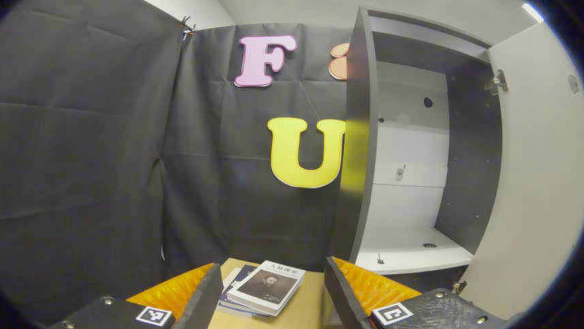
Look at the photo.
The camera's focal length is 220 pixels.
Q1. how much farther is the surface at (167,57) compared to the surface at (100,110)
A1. Roughly 11.3 inches.

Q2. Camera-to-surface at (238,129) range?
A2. The camera is 37.2 inches from the surface at (238,129).

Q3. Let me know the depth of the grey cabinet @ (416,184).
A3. I'd say 25.8 inches.

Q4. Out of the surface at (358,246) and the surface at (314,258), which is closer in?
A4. The surface at (358,246) is closest.

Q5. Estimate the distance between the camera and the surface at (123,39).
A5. Close to 22.6 inches.

